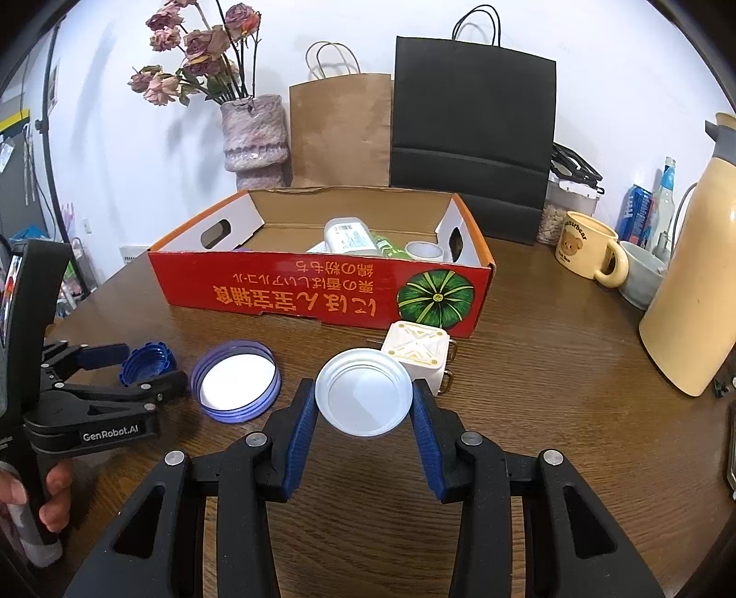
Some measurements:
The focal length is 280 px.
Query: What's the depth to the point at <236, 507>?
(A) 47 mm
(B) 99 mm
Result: A
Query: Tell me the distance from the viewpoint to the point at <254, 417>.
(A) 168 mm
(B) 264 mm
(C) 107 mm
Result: A
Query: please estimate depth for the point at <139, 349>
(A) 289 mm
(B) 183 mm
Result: B
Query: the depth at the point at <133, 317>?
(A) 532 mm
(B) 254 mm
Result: B
